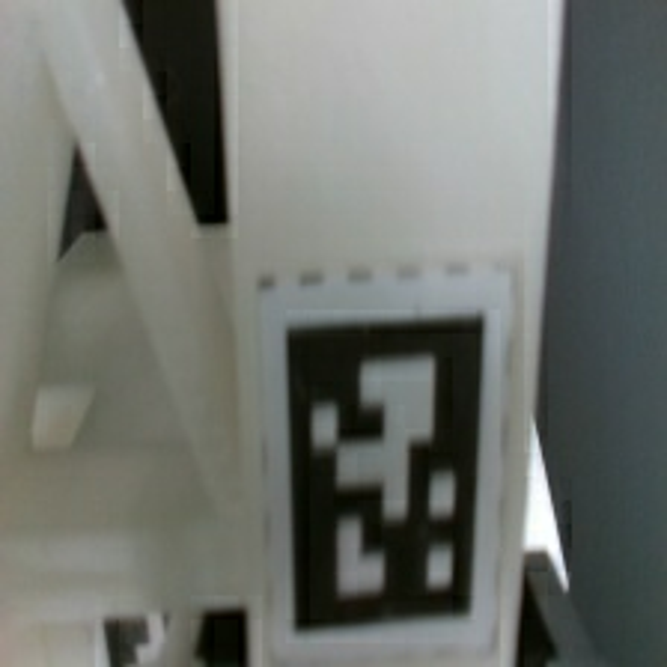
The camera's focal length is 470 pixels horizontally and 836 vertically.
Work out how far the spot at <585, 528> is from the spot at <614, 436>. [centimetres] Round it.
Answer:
3
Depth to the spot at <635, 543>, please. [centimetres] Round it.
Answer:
22
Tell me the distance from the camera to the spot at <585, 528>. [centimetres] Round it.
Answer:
22
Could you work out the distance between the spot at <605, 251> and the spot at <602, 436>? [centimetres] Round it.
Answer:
5
